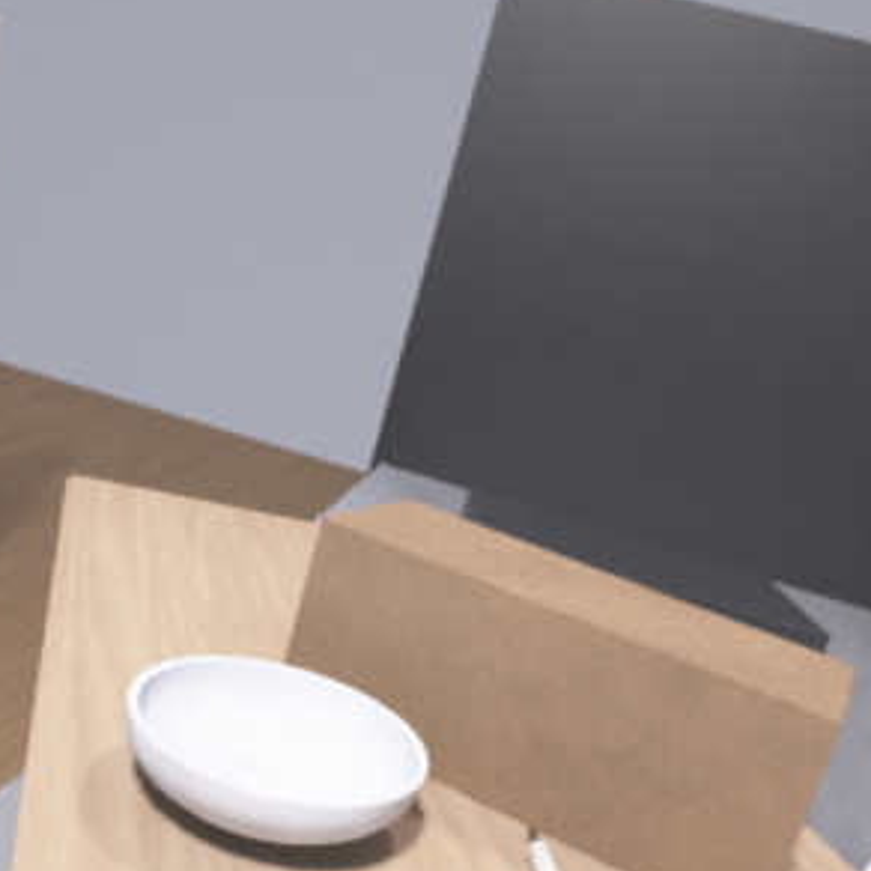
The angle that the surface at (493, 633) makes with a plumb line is 0°.
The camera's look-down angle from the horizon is 8°.
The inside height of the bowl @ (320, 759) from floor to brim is 3.0 centimeters.
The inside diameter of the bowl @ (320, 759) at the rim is 10.7 centimeters.
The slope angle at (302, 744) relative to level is 31°.
